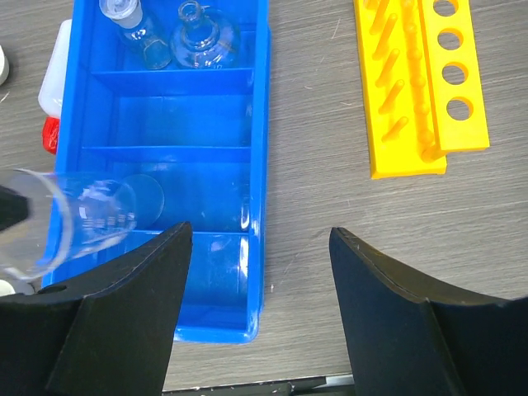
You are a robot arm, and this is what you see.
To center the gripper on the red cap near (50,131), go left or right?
left
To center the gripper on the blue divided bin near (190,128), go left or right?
left
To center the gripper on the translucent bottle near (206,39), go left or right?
left
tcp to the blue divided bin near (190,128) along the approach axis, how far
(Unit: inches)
8.9 in
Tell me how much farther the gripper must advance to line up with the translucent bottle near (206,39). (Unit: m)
0.250 m
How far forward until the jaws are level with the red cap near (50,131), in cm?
20.2 cm
